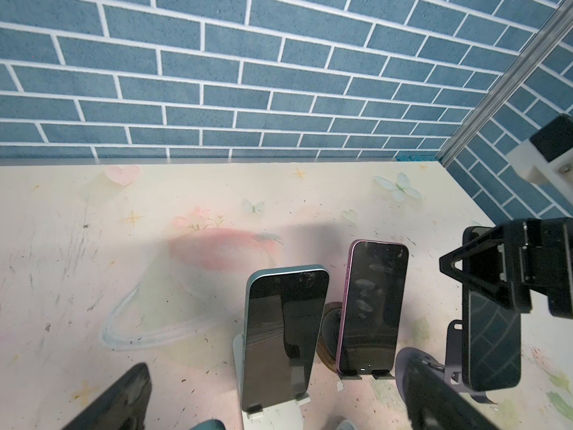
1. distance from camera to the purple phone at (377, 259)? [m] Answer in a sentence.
The depth is 0.284 m.
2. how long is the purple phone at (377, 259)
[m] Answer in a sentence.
It comes to about 0.145 m.
